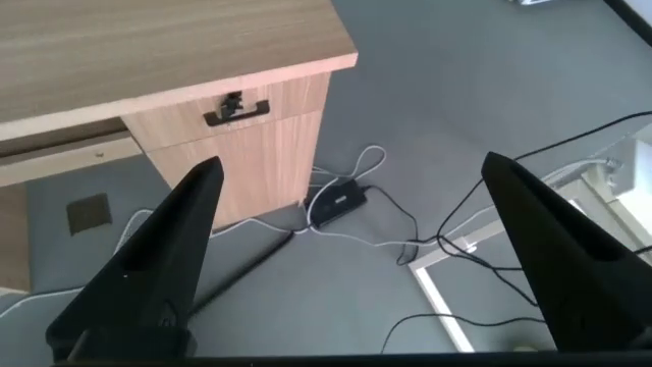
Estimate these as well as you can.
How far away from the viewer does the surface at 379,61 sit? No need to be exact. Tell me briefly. The surface at 379,61 is at a depth of 1.5 m.
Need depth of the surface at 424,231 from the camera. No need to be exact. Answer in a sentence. The distance between the camera and the surface at 424,231 comes out to 1.3 m.
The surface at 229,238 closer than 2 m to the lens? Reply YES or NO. YES.
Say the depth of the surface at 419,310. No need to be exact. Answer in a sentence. The surface at 419,310 appears at a camera distance of 1.2 m.
